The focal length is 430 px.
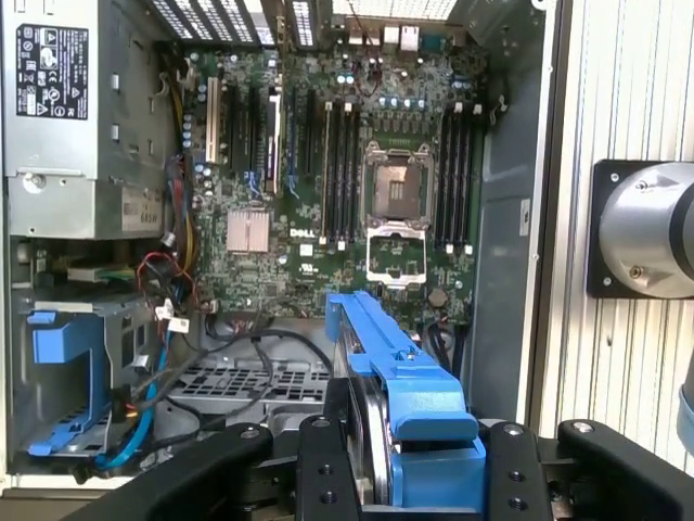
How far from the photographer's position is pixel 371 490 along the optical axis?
106mm

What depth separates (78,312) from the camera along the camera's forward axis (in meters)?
0.34

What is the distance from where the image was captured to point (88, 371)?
42.4 cm

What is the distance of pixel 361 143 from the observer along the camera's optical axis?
0.47m

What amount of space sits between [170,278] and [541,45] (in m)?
0.38

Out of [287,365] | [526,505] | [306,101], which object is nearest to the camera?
[526,505]

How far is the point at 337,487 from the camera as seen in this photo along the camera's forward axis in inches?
3.33

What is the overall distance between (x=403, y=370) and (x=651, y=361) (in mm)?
547

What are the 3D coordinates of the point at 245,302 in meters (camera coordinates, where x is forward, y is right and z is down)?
(0.478, -0.112, 0.040)

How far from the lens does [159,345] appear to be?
1.379 feet

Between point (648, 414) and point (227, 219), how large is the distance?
0.56 meters

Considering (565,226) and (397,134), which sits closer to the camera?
(397,134)

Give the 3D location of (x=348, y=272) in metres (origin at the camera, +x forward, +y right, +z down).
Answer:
(0.477, 0.002, 0.007)

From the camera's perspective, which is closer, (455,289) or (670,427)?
(455,289)

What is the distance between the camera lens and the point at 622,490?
9.6 cm

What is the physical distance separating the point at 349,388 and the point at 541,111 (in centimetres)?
28.9

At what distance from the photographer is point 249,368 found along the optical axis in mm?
491
